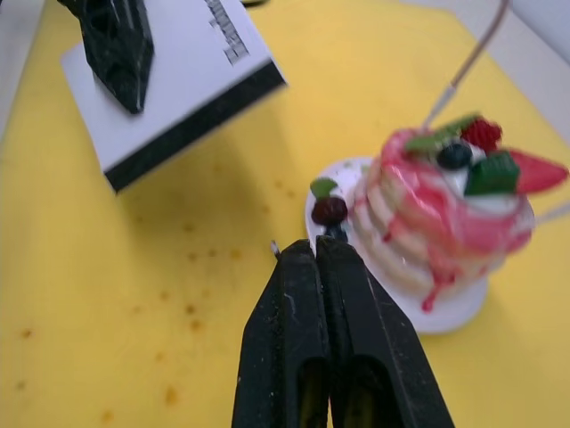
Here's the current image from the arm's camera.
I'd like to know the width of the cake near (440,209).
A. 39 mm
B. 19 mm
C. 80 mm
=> C
